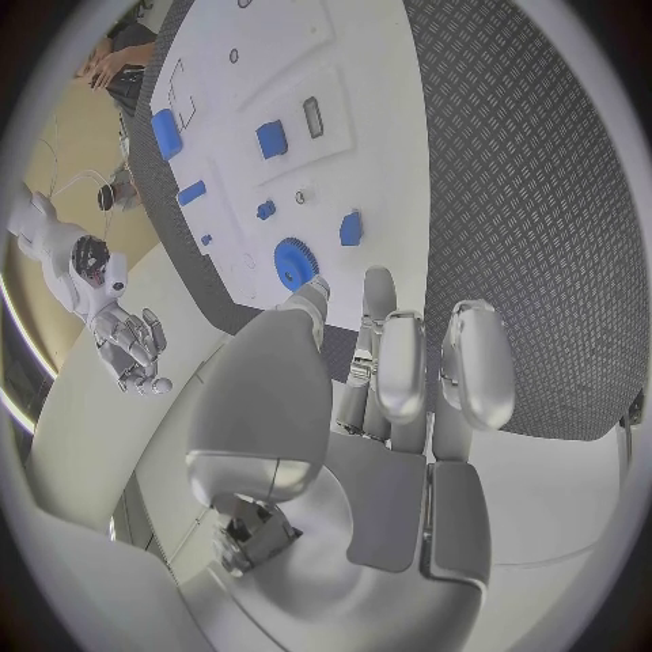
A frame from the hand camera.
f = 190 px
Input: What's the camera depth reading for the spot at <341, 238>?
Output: Roughly 137 millimetres.
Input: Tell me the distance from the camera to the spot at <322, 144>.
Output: Approximately 113 millimetres.
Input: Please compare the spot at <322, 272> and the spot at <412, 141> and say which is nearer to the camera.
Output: Closer: the spot at <412, 141>
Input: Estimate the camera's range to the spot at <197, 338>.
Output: Roughly 1131 millimetres from the viewpoint.
